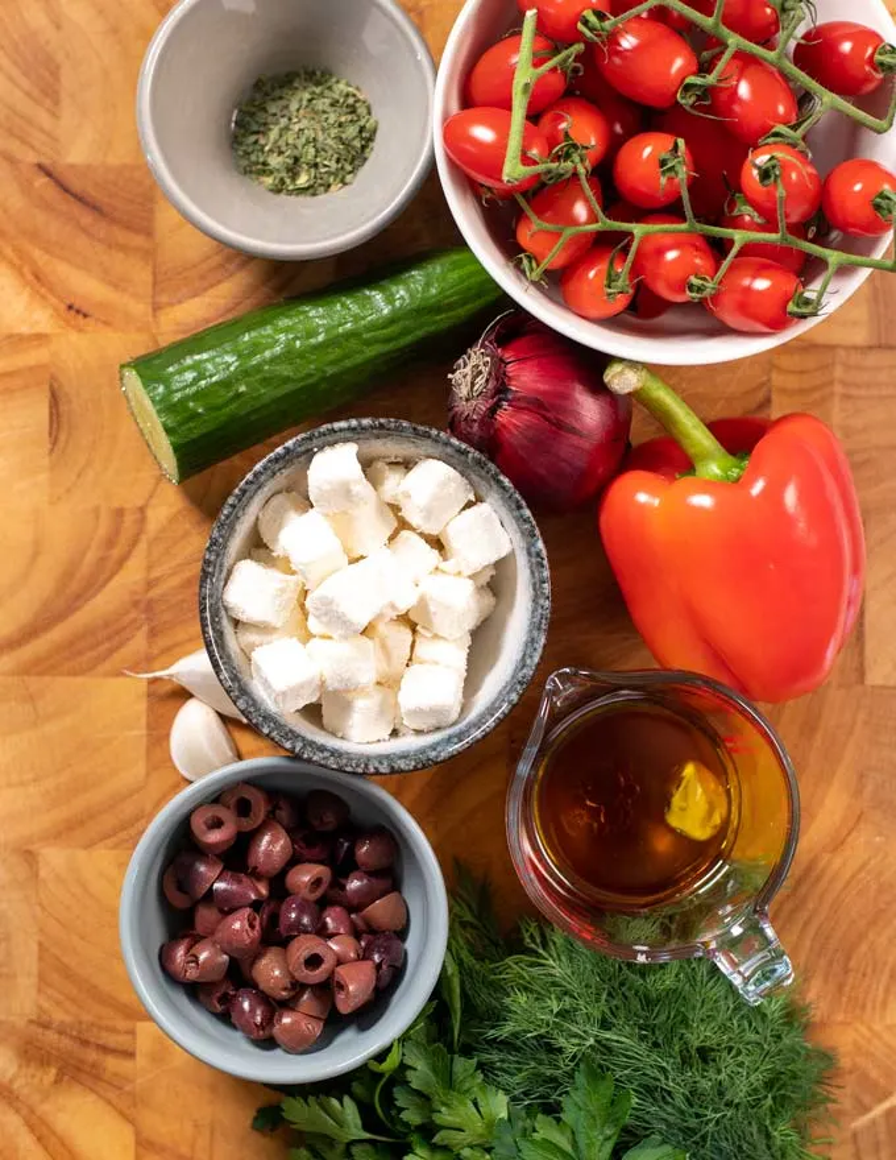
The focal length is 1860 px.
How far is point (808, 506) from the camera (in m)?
0.598
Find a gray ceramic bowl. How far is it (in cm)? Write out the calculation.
Location: (492, 641)
Endpoints: (218, 517), (531, 672)
Span in the image = √((531 − 218)² + (672 − 517)²) = 349 px
True span ≈ 11.0 cm
Depth = focal length × true span ÷ span in the image = 1860 × 11.0 ÷ 349 = 58.6 cm
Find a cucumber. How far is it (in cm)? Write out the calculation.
Location: (294, 360)
Endpoints: (141, 426), (486, 276)
Span in the image = √((486 − 141)² + (426 − 276)²) = 376 px
True span ≈ 12.5 cm
Depth = focal length × true span ÷ span in the image = 1860 × 12.5 ÷ 376 = 61.8 cm
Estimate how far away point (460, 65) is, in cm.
58.2
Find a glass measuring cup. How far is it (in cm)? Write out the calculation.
Location: (739, 866)
Endpoints: (576, 668), (768, 993)
Span in the image = √((768 − 576)² + (993 − 668)²) = 377 px
True span ≈ 12.7 cm
Depth = focal length × true span ÷ span in the image = 1860 × 12.7 ÷ 377 = 62.7 cm
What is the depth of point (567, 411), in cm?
60.9
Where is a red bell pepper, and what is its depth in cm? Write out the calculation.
Location: (735, 543)
Endpoints: (641, 367), (809, 691)
Span in the image = √((809 − 641)² + (691 − 367)²) = 365 px
True span ≈ 11.9 cm
Depth = focal length × true span ÷ span in the image = 1860 × 11.9 ÷ 365 = 60.6 cm
